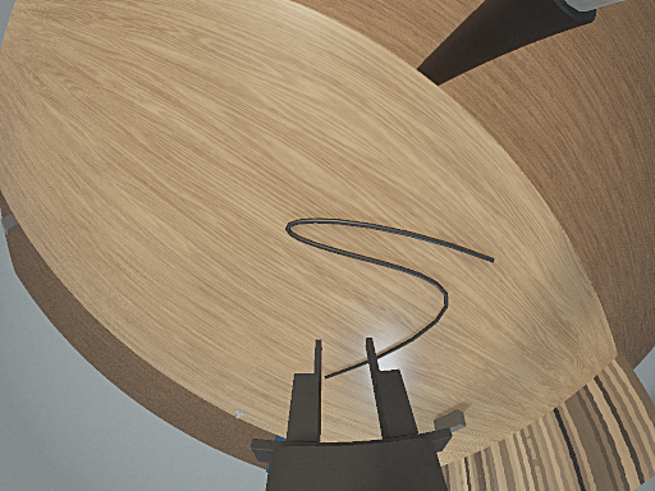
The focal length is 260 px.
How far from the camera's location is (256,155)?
0.222m

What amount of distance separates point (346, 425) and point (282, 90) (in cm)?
54.2

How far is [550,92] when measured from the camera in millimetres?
663

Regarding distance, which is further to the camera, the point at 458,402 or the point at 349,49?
the point at 458,402

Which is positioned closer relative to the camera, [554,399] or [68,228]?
[68,228]

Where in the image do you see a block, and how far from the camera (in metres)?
(450, 421), 0.356 metres

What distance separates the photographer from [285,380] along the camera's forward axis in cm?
36.6

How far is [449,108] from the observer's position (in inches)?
7.12

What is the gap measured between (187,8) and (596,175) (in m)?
1.625

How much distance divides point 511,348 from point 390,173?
310mm

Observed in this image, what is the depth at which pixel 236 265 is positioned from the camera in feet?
0.914

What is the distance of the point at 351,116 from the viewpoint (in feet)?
0.648

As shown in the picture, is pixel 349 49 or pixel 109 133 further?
pixel 109 133

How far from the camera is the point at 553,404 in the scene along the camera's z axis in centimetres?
36.2

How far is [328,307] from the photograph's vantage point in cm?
28.7

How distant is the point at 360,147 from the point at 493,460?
817 millimetres

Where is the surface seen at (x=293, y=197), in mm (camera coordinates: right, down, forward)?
(-32, -45, 236)

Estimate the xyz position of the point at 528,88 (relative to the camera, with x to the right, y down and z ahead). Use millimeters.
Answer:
(828, -644, 686)
